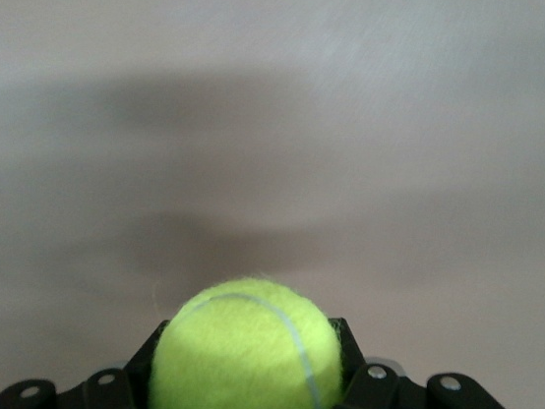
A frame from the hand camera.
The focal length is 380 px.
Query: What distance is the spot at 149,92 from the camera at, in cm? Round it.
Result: Looks like 22 centimetres.
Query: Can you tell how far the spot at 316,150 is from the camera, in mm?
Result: About 232 millimetres from the camera.
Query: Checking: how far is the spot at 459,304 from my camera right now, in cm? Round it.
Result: Maybe 27 centimetres.
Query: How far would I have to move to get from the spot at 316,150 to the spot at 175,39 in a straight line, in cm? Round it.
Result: Estimated: 10 centimetres.
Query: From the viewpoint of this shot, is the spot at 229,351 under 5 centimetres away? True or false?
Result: False
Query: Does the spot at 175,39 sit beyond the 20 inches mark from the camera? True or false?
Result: False
